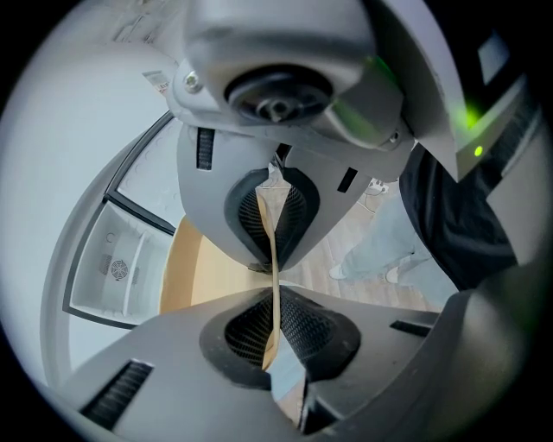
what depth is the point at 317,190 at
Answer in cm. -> 8.9 centimeters.
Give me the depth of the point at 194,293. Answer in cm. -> 14.2 centimeters.
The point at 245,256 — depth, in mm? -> 116 millimeters.
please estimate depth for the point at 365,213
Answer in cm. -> 104.4 centimeters.
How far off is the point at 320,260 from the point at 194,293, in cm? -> 104.0 centimeters.
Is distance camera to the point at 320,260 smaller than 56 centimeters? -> No.
